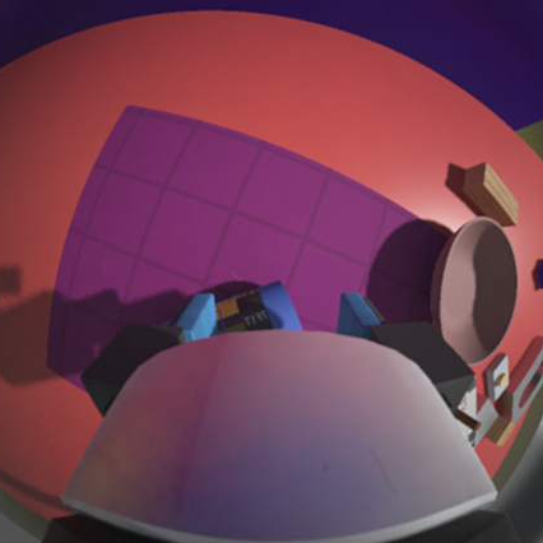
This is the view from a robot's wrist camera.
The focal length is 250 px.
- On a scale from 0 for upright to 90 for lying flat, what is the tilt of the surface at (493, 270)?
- 43°.
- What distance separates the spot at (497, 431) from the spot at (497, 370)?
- 122 mm.
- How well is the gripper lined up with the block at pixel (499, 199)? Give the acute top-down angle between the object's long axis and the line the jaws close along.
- 26°.
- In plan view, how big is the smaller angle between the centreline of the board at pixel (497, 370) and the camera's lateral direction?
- 60°.
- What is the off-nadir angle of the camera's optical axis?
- 7°.
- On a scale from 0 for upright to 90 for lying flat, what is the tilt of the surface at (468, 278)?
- 89°.
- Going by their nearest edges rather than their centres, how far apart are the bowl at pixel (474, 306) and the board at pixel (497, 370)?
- 83 mm.
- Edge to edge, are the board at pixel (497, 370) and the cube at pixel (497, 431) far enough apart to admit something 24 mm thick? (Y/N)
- Y.
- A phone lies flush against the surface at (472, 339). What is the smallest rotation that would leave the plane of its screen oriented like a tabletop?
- 48°.
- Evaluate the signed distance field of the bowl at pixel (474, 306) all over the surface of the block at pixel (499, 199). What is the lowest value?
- 37 mm.
